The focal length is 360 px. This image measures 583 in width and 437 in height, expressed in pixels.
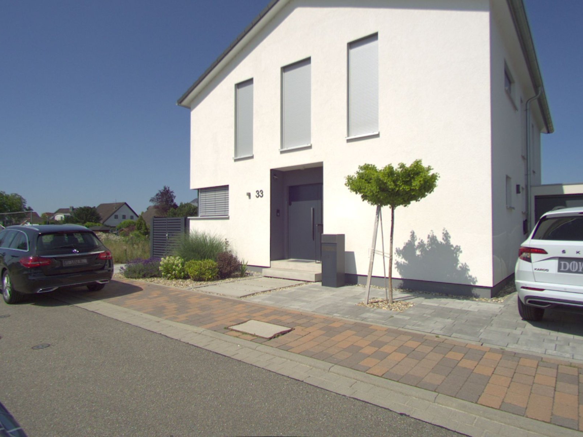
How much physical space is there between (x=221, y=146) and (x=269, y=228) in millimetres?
3219

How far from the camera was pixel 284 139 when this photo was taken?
995 centimetres

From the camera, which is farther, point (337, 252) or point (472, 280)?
point (337, 252)

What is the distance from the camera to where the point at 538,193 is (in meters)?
11.4

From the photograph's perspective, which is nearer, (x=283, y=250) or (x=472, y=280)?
(x=472, y=280)

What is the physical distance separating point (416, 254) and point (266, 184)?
174 inches

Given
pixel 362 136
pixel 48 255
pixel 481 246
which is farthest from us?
pixel 362 136

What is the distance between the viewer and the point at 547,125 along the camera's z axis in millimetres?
15947

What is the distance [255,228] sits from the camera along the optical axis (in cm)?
1039

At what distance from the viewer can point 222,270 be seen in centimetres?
946

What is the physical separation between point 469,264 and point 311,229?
4.17 m

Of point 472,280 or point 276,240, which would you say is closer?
point 472,280

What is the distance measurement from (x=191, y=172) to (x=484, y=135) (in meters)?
8.73

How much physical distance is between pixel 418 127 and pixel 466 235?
235cm

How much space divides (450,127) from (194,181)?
8.07m

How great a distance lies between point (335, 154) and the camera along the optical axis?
29.1 feet

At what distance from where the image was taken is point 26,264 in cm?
611

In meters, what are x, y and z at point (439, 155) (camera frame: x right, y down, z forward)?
(2.95, -1.23, 7.44)

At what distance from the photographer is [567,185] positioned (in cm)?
1095

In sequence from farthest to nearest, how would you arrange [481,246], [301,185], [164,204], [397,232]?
1. [164,204]
2. [301,185]
3. [397,232]
4. [481,246]

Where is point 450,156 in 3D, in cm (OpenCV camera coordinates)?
(311, -120, 732)

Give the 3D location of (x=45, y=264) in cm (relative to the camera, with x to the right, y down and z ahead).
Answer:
(-439, 80, 627)

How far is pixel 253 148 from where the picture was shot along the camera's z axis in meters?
10.5
